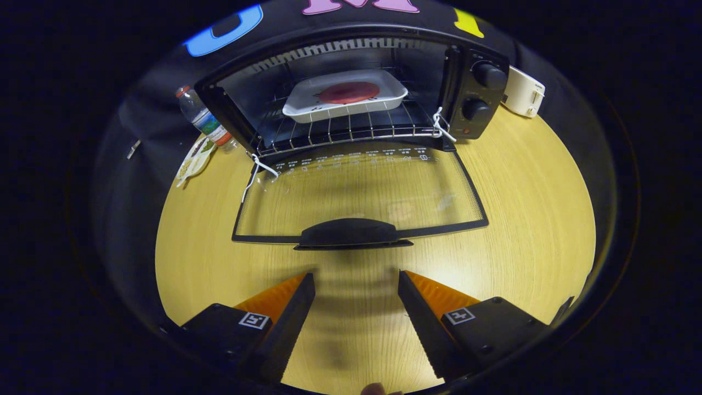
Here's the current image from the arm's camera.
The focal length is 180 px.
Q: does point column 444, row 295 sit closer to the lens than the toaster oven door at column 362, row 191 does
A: Yes.
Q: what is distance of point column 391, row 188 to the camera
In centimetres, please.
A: 20.9 cm.
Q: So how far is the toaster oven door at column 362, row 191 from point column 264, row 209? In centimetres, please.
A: 13.7 cm.
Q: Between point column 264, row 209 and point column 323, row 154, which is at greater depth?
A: Point column 323, row 154.
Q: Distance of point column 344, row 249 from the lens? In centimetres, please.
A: 18.0 cm.
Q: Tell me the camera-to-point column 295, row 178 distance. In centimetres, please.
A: 23.7 cm.
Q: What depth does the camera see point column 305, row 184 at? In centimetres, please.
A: 23.0 cm.
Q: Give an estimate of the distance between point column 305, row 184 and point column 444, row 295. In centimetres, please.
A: 21.3 cm.
